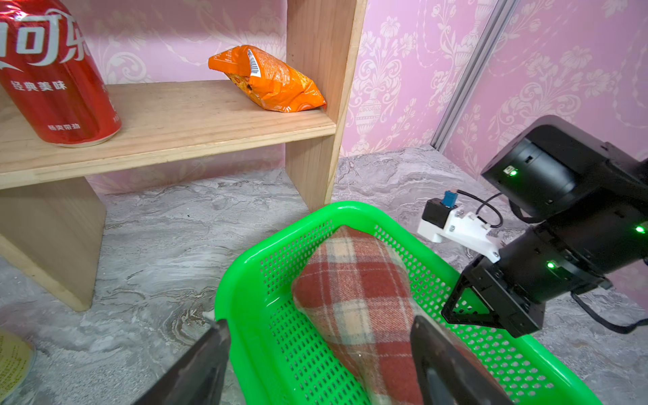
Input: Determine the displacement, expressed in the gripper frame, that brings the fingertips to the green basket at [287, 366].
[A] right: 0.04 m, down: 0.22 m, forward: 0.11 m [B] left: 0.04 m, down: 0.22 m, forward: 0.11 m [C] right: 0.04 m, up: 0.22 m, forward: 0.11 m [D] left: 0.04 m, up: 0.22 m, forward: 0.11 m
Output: B
